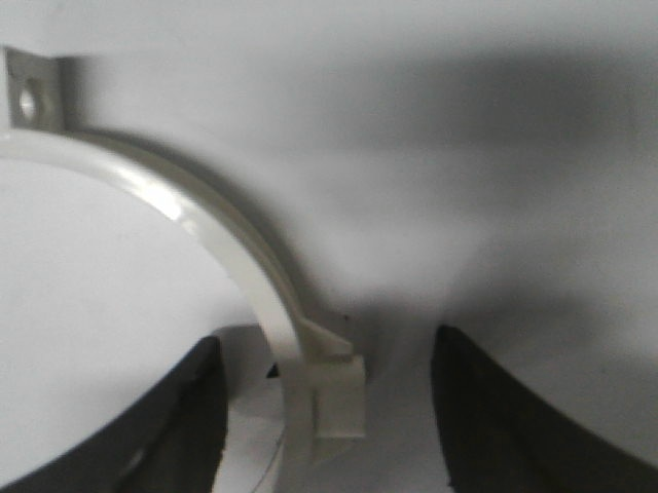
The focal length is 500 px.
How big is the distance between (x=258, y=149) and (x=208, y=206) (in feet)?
0.07

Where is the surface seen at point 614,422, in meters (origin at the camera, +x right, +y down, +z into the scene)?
(0.072, 0.047, 0.128)

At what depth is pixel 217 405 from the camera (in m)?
0.10

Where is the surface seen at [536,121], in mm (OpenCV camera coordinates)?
(48, -26, 116)

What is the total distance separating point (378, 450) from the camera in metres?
0.13

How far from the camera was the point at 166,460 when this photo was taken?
2.95 inches

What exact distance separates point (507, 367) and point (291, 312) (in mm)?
58

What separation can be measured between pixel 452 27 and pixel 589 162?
1.74 inches

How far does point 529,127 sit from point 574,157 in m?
0.01

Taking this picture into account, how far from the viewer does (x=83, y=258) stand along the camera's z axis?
0.12 meters

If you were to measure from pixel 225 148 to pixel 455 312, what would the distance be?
67 mm

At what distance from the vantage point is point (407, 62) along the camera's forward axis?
11.3 centimetres

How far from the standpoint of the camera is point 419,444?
128 mm

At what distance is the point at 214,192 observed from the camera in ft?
0.37

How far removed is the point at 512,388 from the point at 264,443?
68mm

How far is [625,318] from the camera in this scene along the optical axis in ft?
0.41

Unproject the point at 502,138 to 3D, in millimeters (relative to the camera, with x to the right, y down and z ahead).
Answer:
(40, -22, 117)

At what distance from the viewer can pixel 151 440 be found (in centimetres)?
7.4
